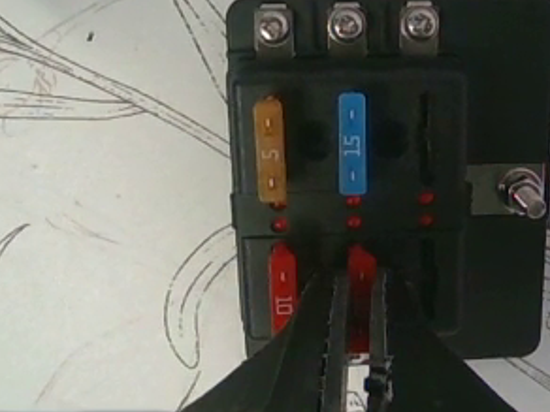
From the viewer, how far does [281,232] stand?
0.15 metres

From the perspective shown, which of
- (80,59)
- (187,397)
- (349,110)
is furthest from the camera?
(187,397)

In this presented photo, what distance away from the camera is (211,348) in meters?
0.18

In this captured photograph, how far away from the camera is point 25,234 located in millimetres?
176

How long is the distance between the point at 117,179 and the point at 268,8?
5.2 cm

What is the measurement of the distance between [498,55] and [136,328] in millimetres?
105

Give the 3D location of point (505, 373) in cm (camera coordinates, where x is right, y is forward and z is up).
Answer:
(5.8, 18.0, -4.2)

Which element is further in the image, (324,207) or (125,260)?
(125,260)

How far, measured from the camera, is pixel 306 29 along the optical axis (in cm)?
15.5

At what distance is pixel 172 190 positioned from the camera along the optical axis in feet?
0.56

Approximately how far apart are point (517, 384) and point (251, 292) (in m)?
0.07

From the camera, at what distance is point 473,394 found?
0.08 m

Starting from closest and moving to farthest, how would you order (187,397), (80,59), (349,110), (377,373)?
(377,373), (349,110), (80,59), (187,397)

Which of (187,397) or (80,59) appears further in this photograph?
(187,397)

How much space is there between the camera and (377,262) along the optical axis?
152 mm

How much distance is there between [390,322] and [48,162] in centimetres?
9.5

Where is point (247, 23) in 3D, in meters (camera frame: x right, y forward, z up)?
(-0.005, 0.156, 0.038)

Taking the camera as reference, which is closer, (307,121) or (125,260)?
(307,121)

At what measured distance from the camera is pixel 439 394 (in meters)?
0.08

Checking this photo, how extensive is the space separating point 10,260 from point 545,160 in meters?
0.12

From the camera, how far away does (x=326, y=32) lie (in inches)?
6.07

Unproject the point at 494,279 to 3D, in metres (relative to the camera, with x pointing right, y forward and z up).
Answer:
(0.051, 0.168, -0.017)

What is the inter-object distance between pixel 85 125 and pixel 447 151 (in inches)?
3.12
